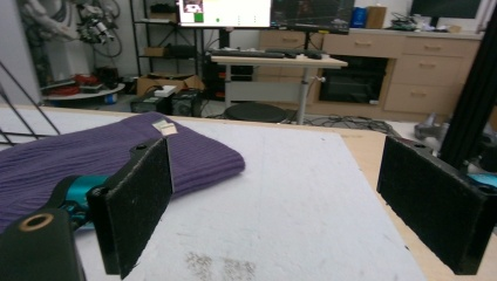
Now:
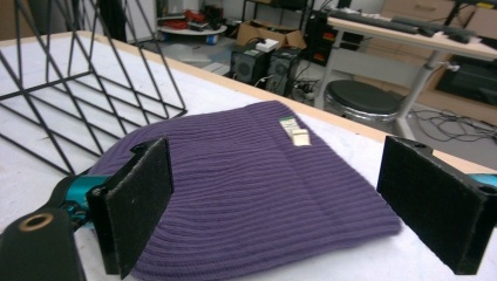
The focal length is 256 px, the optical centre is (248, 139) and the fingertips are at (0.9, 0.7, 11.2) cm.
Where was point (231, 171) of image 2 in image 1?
[101, 160]
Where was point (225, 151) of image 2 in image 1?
[97, 149]
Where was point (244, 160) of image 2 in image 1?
[114, 152]
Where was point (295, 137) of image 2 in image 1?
[163, 130]
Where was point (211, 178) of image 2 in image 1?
[81, 168]
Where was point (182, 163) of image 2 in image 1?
[50, 163]
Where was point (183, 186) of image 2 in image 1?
[51, 178]
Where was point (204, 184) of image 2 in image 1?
[73, 172]
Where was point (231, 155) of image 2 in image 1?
[102, 151]
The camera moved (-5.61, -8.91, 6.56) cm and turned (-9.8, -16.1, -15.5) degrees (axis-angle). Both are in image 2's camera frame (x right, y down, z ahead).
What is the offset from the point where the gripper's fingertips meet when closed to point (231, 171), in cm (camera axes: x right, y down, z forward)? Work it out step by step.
Match in image 1: (101, 160)
Lens distortion: small
With the camera's turn undone = (101, 160) rotated by (9.8, 16.1, 15.5) degrees = (189, 89)
Shift in y = 89 - 171 = -82 px
Pixels from centre = 89 - 139 = -50 px
Depth = (focal length · move down - pixels from centre · move ahead) / shift = (256 · (-8.91) - (-50) · 6.56) / (-82) = (-2280.96 - (-328)) / (-82) = -1952.96 / (-82) = 23.8 cm
Right of the camera = (x - centre x) · depth / focal length = (231 - 248) · 23.8 / 256 = -1.6 cm
Down from the camera = (y - centre y) · depth / focal length = (171 - 139) · 23.8 / 256 = 3.0 cm
Offset = (right, down, depth) - fingertips = (-1.6, 3.0, 23.8) - (0.9, 0.7, 11.2) = (-2.5, 2.3, 12.6) cm
If I closed now, would that point be between the fingertips? no
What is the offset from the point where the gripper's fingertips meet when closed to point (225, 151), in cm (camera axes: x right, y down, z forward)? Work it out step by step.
Match in image 1: (97, 149)
Lens distortion: small
With the camera's turn undone = (97, 149) rotated by (9.8, 16.1, 15.5) degrees = (188, 79)
Shift in y = 79 - 151 = -72 px
Pixels from centre = 79 - 139 = -60 px
Depth = (focal length · move down - pixels from centre · move ahead) / shift = (256 · (-8.91) - (-60) · 6.56) / (-72) = (-2280.96 - (-393.6)) / (-72) = -1887.36 / (-72) = 26.2 cm
Right of the camera = (x - centre x) · depth / focal length = (225 - 248) · 26.2 / 256 = -2.4 cm
Down from the camera = (y - centre y) · depth / focal length = (151 - 139) · 26.2 / 256 = 1.2 cm
Offset = (right, down, depth) - fingertips = (-2.4, 1.2, 26.2) - (0.9, 0.7, 11.2) = (-3.3, 0.5, 15.0) cm
If I closed now, would that point be between the fingertips? no
